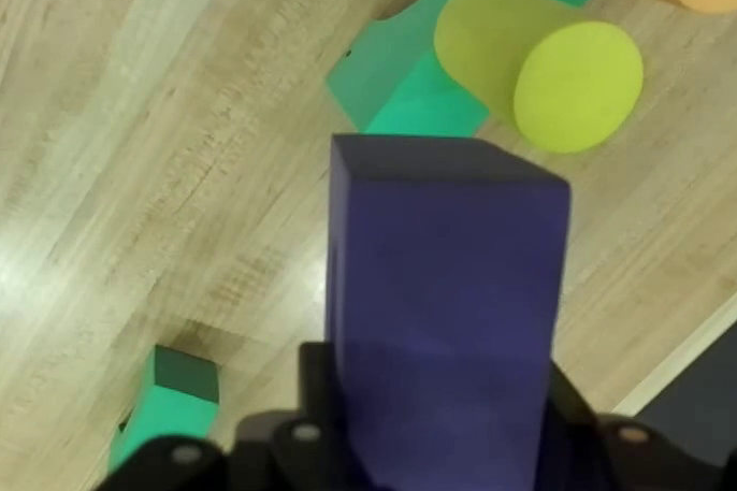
**Question:** Tell me the width of the yellow cylinder near (543, 61) in the real world. (in m) A rough figure will do.
**Answer:** Close to 0.04m.

**Question:** Tell me: the purple block or the yellow cylinder near (543, 61), which is nearer the camera?
**Answer:** The purple block is the nearer one.

